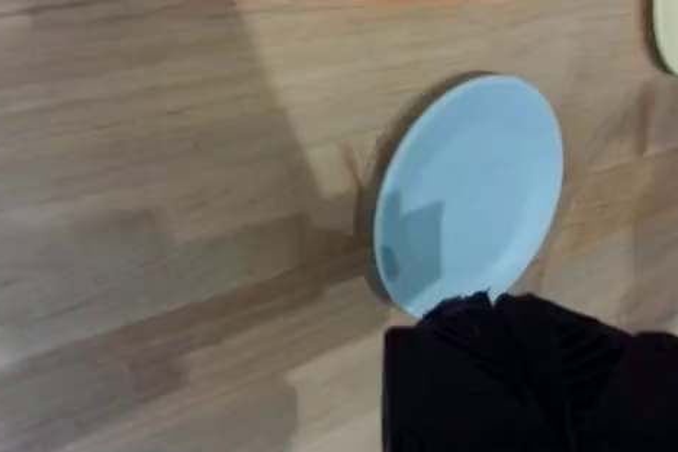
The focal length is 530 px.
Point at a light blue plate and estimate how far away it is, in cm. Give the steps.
Position in the image: (474, 175)
Edges: (410, 313), (525, 83)
Size in the image = sqrt((525 - 410)^2 + (313 - 83)^2) = 257 px
Real size: about 11.2 cm
Depth = focal length * real size / size in the image = 530 * 11.2 / 257 = 23.1 cm
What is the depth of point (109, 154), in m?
0.15
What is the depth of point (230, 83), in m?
0.17
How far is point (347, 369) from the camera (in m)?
0.24
